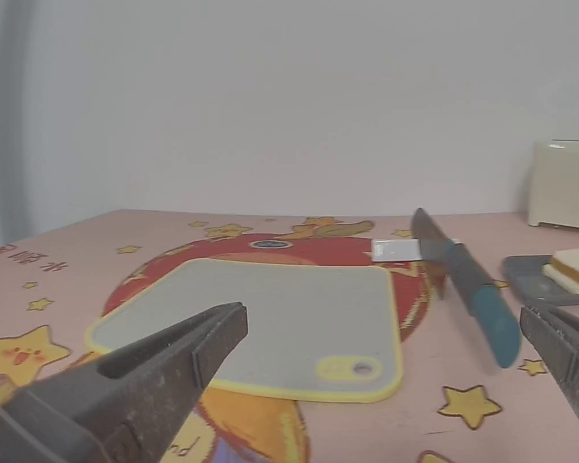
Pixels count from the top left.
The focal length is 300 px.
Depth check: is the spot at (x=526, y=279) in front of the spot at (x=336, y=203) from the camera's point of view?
Yep.
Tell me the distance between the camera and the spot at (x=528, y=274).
28.3 cm.
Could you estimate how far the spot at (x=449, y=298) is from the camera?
28.4 cm.
